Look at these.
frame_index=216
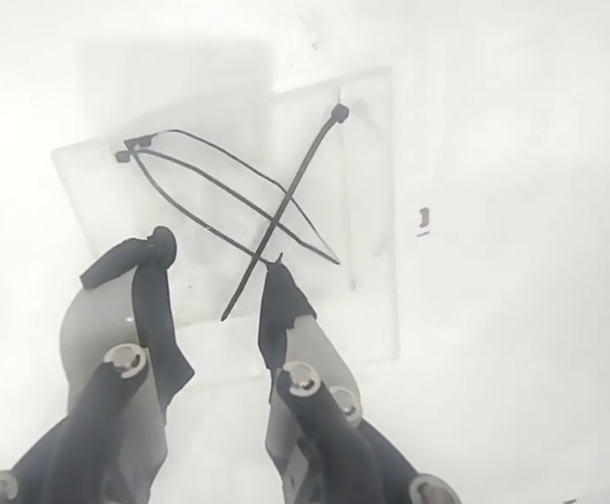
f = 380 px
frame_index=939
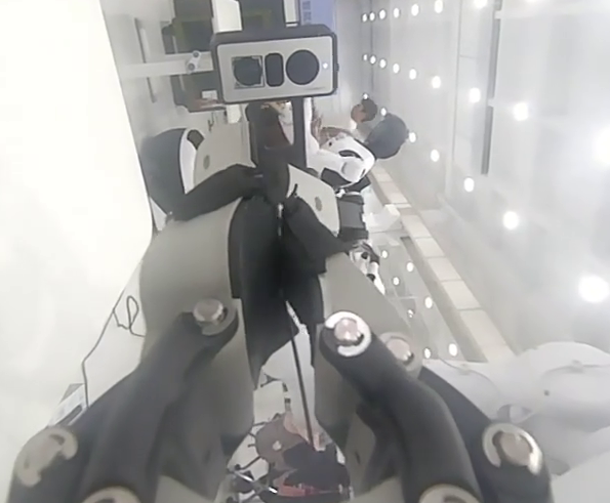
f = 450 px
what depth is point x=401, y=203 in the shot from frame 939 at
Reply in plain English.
From the lens, point x=401, y=203 in the shot from frame 939 is about 730.9 cm away.
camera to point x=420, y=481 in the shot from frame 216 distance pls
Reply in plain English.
Point x=420, y=481 in the shot from frame 216 is at a depth of 7.8 cm.
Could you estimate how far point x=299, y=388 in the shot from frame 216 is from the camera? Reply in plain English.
The depth at point x=299, y=388 in the shot from frame 216 is 8.9 cm.
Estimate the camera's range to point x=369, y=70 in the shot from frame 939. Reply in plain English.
The range from the camera to point x=369, y=70 in the shot from frame 939 is 726.0 cm.
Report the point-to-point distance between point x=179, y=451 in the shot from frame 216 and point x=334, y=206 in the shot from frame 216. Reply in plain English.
The segment joining point x=179, y=451 in the shot from frame 216 and point x=334, y=206 in the shot from frame 216 has a length of 15.6 cm.
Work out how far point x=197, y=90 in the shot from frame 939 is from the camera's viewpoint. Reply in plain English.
Point x=197, y=90 in the shot from frame 939 appears at a camera distance of 322.4 cm.
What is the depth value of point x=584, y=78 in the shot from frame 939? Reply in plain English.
The photo places point x=584, y=78 in the shot from frame 939 at a depth of 450.5 cm.
